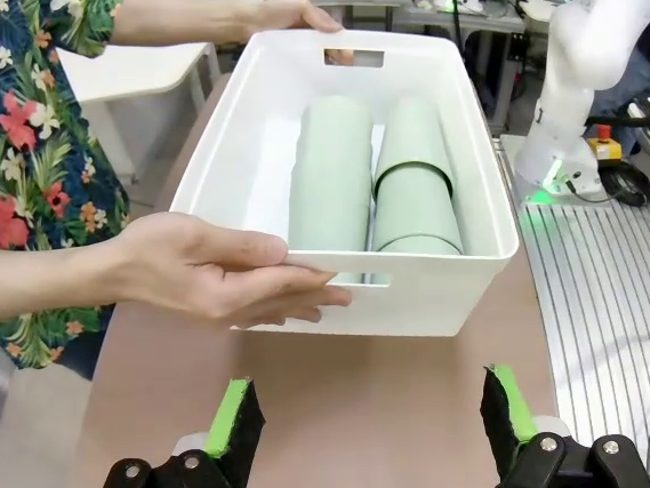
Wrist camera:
how far is the point at column 71, row 138 from the point at column 155, row 137 in real life
(in cm) Leave out the unit.
196.6

Along the viewing direction, how far away is the point at column 387, row 80 in cm? Leave out the unit.
50.8

Which is nearer to us in this shot, the point at column 371, row 98 or the point at column 155, row 137?
point at column 371, row 98

Relative to the camera, is the point at column 571, row 412 nearer than the point at column 181, row 239?
Nope.

Let me check the distance from the point at column 181, row 239 to the point at column 387, row 80. (in cm) Leave out the unit.
37.7

